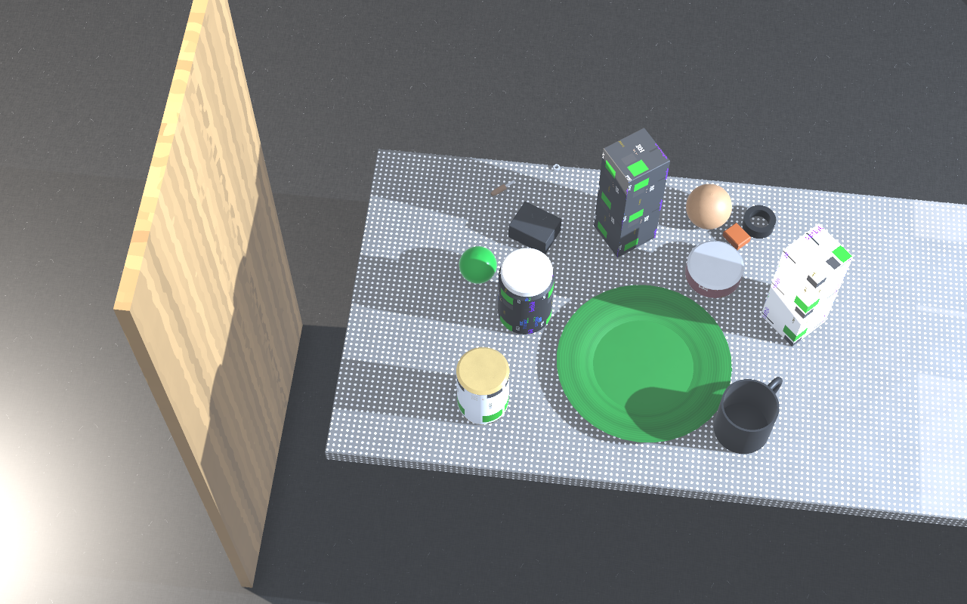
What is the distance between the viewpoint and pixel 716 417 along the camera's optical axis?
214.9 centimetres

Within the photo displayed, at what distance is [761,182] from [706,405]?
1.104 m

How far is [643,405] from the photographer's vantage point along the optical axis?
2.189 metres

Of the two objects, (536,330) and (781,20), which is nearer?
(536,330)

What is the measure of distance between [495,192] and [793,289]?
49.8 cm

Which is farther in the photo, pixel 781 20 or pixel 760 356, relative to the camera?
pixel 781 20

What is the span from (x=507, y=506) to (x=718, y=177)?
2.814 feet

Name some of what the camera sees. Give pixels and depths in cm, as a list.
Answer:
- plate (644, 363): 222.1 cm

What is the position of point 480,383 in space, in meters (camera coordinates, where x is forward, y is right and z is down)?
(2.089, -0.005, 0.113)

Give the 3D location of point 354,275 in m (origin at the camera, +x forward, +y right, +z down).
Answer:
(3.070, -0.261, -0.054)

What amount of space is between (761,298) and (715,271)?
0.277 ft

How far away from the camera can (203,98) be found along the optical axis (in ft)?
6.741

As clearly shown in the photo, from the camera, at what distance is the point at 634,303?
2.259 m

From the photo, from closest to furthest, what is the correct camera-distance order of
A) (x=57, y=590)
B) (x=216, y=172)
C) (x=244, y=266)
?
(x=216, y=172) < (x=244, y=266) < (x=57, y=590)

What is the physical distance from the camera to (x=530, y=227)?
2.293m

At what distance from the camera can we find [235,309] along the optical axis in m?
2.384

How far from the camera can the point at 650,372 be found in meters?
2.214

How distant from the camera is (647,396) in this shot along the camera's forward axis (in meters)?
2.196
